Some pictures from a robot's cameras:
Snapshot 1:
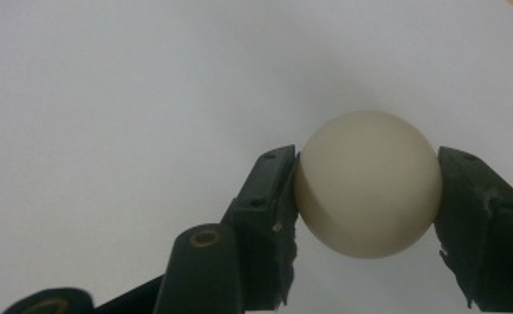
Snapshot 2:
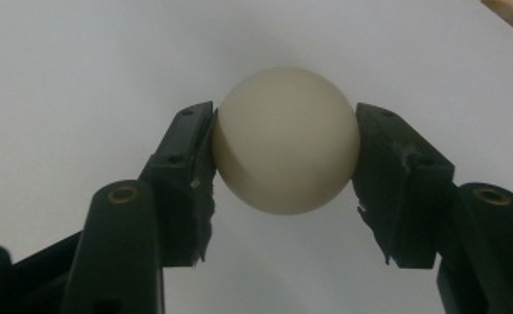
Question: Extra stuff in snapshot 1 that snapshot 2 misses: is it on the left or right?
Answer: left

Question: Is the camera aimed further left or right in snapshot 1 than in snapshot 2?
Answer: left

